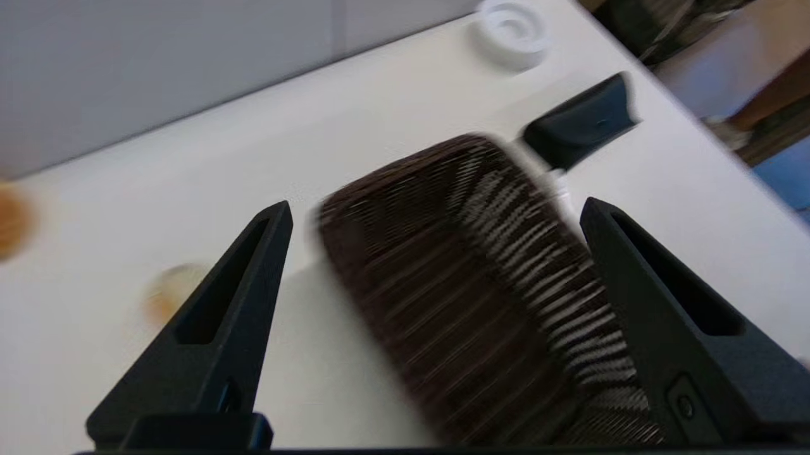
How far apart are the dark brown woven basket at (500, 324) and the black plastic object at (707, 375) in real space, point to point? 0.333 metres.
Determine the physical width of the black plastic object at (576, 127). 0.071 metres.
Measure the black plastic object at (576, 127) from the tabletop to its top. 0.038 metres.
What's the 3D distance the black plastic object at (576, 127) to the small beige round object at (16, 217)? 0.571 metres.
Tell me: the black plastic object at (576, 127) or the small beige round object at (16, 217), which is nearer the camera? The small beige round object.
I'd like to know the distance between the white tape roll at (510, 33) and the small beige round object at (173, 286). 0.518 metres.
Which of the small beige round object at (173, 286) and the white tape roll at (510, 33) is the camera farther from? The white tape roll.
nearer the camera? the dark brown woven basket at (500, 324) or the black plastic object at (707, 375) The black plastic object.
